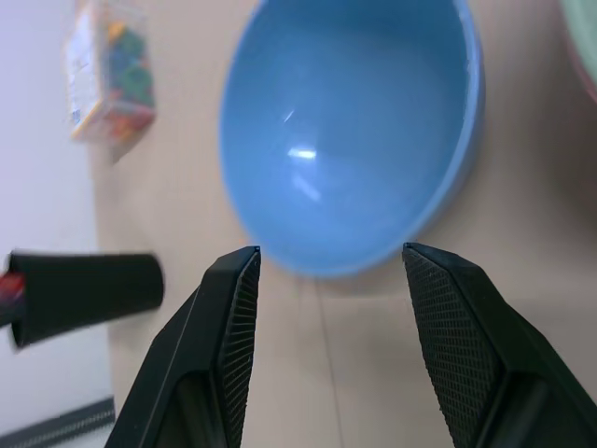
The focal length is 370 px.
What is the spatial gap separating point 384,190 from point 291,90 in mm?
86

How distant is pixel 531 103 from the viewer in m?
0.14

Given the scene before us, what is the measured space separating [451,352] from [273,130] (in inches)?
7.23

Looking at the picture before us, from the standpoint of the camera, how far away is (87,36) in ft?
1.29

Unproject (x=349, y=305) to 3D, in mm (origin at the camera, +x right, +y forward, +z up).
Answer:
(30, 218, -47)

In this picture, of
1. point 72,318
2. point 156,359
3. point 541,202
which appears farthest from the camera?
point 72,318

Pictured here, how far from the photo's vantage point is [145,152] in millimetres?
431

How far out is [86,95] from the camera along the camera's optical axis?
16.03 inches

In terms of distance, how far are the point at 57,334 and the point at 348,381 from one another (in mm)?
291

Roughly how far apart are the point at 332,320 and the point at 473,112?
15.1cm

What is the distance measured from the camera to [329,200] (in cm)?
21.6

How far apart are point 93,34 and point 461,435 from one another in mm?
471

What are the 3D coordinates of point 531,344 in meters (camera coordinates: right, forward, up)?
(0.039, 0.061, -0.020)

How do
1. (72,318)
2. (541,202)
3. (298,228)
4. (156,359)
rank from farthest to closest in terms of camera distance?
(72,318), (298,228), (541,202), (156,359)

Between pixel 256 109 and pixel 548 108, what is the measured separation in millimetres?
152

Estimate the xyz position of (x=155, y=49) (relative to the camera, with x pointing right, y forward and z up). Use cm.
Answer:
(-16.0, 40.5, 19.7)

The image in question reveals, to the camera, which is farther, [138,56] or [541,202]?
[138,56]

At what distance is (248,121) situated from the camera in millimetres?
228

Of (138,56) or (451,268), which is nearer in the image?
(451,268)

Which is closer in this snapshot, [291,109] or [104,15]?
[291,109]

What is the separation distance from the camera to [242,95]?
0.732 feet

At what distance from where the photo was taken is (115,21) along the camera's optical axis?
1.311 ft

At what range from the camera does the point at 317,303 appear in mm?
237
